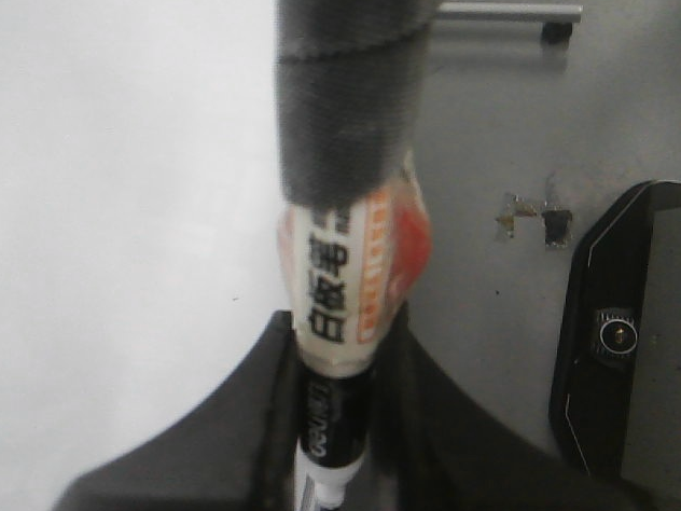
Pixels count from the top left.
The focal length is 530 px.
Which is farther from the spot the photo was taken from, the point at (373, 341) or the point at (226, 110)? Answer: The point at (226, 110).
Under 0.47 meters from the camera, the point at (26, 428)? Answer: Yep.
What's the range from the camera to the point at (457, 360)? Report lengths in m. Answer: 1.071 meters.
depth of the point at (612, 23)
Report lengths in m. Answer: 1.090 meters.
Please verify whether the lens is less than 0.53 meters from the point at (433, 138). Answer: Nope.
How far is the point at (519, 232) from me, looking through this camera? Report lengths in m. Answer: 1.078 meters.
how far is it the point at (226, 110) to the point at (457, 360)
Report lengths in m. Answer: 0.852 meters.
